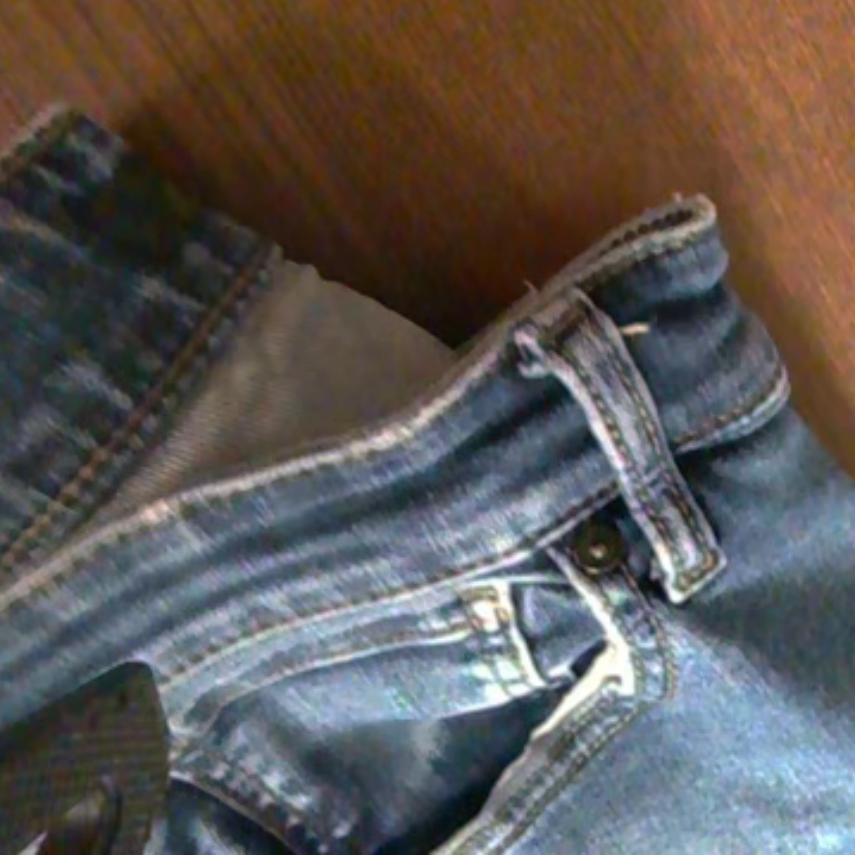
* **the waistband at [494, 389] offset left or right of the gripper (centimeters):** left by 0.7
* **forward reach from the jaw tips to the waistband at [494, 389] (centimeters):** 4.3
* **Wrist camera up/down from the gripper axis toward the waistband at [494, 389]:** up
